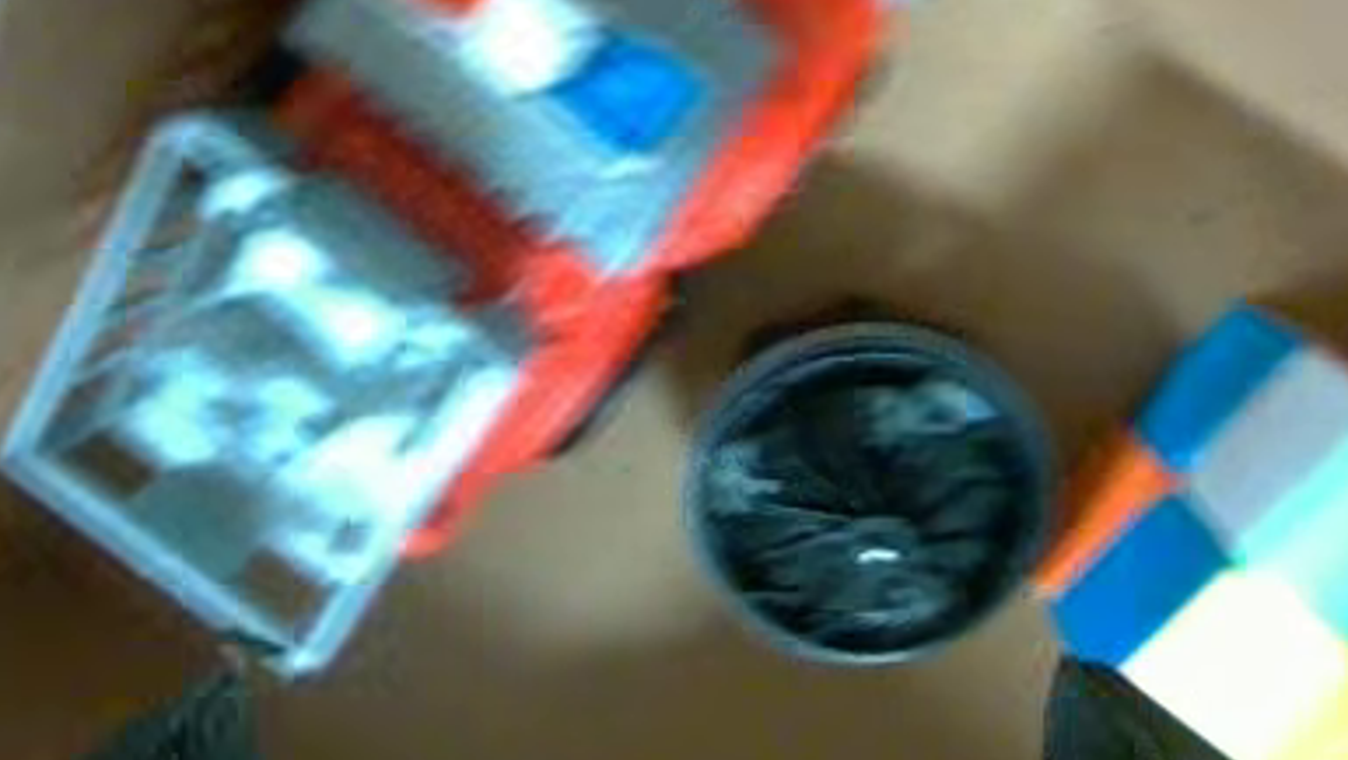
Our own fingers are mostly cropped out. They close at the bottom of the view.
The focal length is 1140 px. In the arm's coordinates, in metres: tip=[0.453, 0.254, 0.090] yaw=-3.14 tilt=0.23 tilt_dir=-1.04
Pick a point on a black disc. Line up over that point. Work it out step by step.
Black disc: pixel (863, 492)
Spot straight below the gripper: (691, 387)
Error right in the image ≈ 0.027 m
Error up in the image ≈ -0.010 m
Image right, in the arm's axes = (cos(yaw), sin(yaw)) = (cos(-3.14), sin(-3.14)) = (-1.000, -0.002)
Image up, in the arm's axes = (-sin(yaw), cos(yaw)) = (0.002, -1.000)
Move = error right × image right + error up × image up = 0.027 × (-1.000, -0.002) + (-0.010) × (0.002, -1.000) = (-0.027, 0.010) m
Goal = tip + move = (0.453, 0.254) + (-0.027, 0.010) = (0.426, 0.264) m
Length of the move = √((-0.027)² + 0.010²) = 0.029 m
Lined up before moving (within 0.02 m)? 0.029 ≥ 0.02, so no
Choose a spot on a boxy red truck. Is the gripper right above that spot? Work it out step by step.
Boxy red truck: pixel (491, 215)
Spot straight below the gripper: (691, 387)
Error right in the image ≈ -0.017 m
Error up in the image ≈ 0.039 m
Image right, in the arm's axes = (cos(yaw), sin(yaw)) = (cos(-3.14), sin(-3.14)) = (-1.000, -0.002)
Image up, in the arm's axes = (-sin(yaw), cos(yaw)) = (0.002, -1.000)
Move = error right × image right + error up × image up = -0.017 × (-1.000, -0.002) + 0.039 × (0.002, -1.000) = (0.017, -0.039) m
Goal = tip + move = (0.453, 0.254) + (0.017, -0.039) = (0.470, 0.215) m
Length of the move = √(0.017² + (-0.039)²) = 0.043 m
Lined up (within 0.02 m)? 0.043 ≥ 0.02, so no
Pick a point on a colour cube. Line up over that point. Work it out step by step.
Colour cube: pixel (1332, 604)
Spot straight below the gripper: (691, 387)
Error right in the image ≈ 0.079 m
Error up in the image ≈ -0.007 m
Image right, in the arm's axes = (cos(yaw), sin(yaw)) = (cos(-3.14), sin(-3.14)) = (-1.000, -0.002)
Image up, in the arm's axes = (-sin(yaw), cos(yaw)) = (0.002, -1.000)
Move = error right × image right + error up × image up = 0.079 × (-1.000, -0.002) + (-0.007) × (0.002, -1.000) = (-0.079, 0.007) m
Goal = tip + move = (0.453, 0.254) + (-0.079, 0.007) = (0.374, 0.261) m
Length of the move = √((-0.079)² + 0.007²) = 0.079 m
Lined up before moving (within 0.02 m)? 0.079 ≥ 0.02, so no
